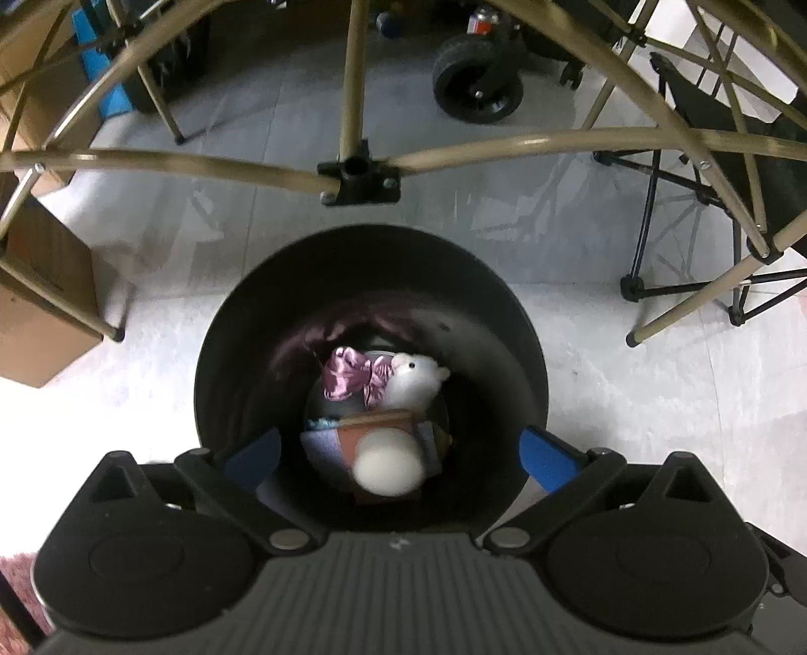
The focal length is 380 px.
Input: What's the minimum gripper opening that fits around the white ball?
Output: about 6.2 cm
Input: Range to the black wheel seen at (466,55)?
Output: about 50.3 cm
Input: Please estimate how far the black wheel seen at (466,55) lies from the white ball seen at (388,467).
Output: about 63.2 cm
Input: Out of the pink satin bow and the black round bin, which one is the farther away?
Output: the pink satin bow
